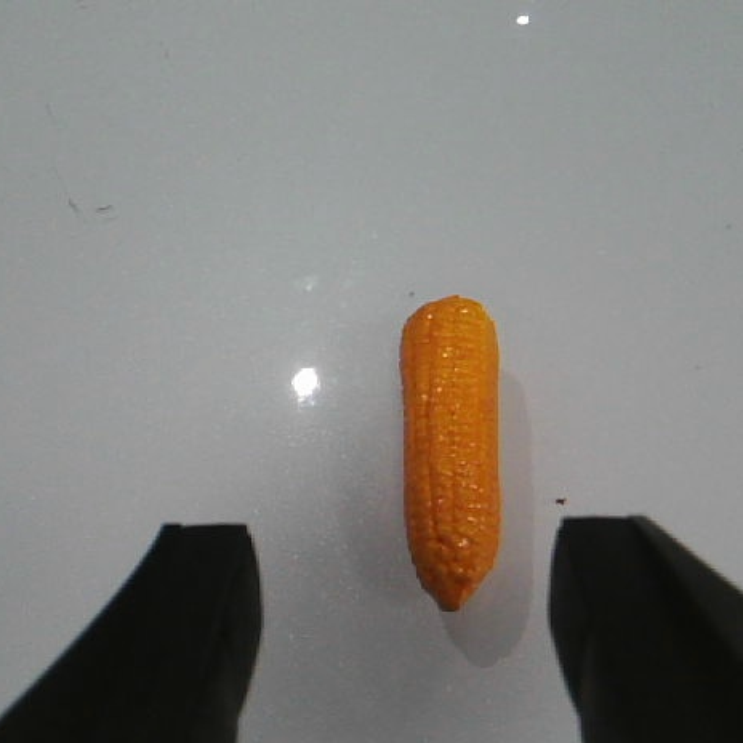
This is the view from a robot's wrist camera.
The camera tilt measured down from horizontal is 59°.
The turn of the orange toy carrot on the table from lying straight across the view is 88°.
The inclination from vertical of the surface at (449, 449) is 84°.
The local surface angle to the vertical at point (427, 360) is 70°.
